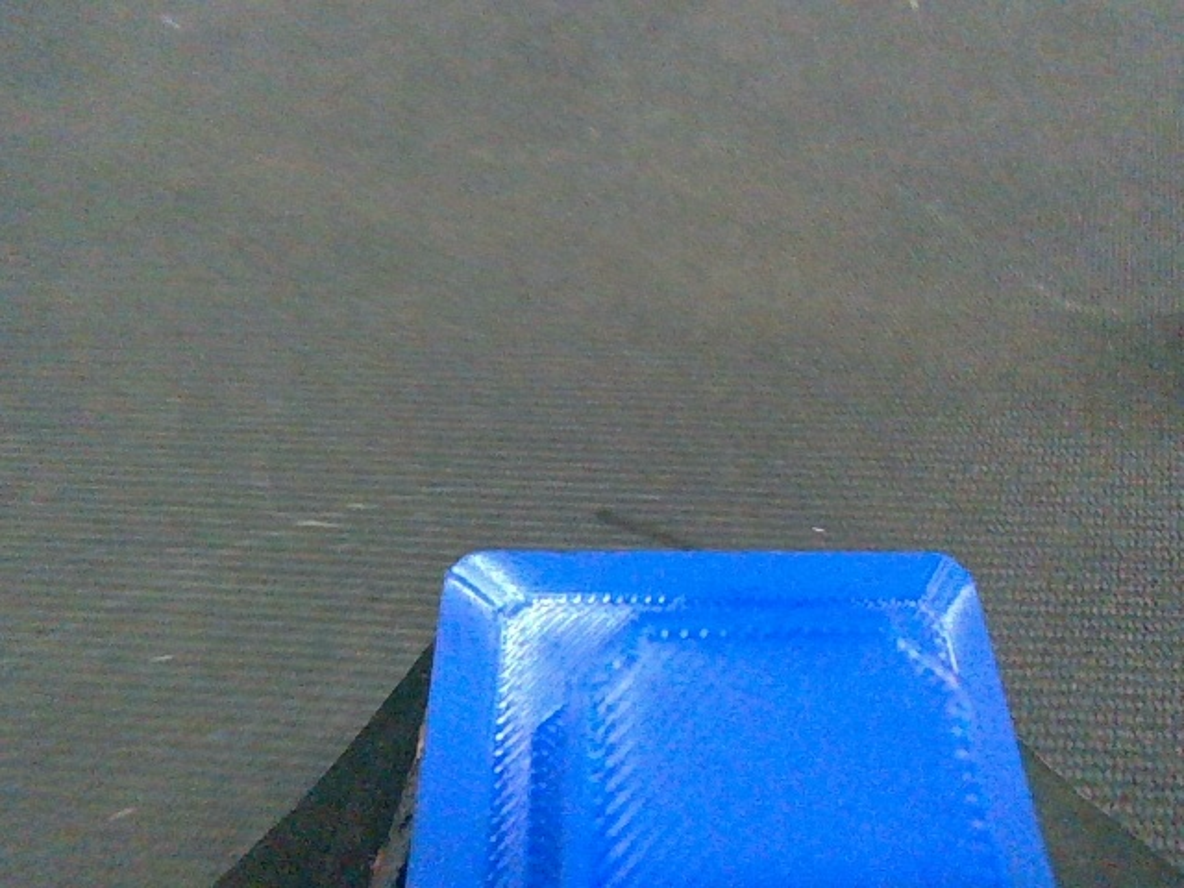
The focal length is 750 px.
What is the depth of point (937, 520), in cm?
15.1
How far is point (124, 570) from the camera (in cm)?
15.1
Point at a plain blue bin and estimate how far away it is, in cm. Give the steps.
Pixel: (652, 720)
Edge pixels: (428, 719), (1009, 719)
Span in the image = 1009 - 428 = 581 px
Real span: about 5.0 cm
Depth = focal length * real span / span in the image = 750 * 5.0 / 581 = 6.5 cm
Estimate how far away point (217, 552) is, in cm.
15.3
